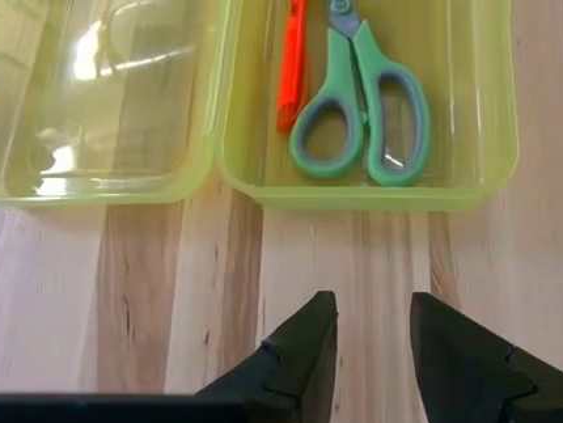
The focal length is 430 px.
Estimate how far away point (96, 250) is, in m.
0.24
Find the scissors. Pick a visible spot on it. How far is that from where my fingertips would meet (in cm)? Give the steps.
Where the fingertips would meet: at (381, 313), depth ≈ 11.0 cm
Scissors: at (352, 43), depth ≈ 25.3 cm
Forward = object depth − fingertip depth = 25.3 − 11.0 = 14.3 cm
Right of the fingertips ≈ -0.4 cm
Down from the fingertips ≈ -13.6 cm
Straight-line distance = √(forward² + right² + down²) = √(14.3² + (-0.4)² + (-13.6)²) = 19.7 cm
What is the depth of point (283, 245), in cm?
23.4
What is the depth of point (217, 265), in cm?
23.3
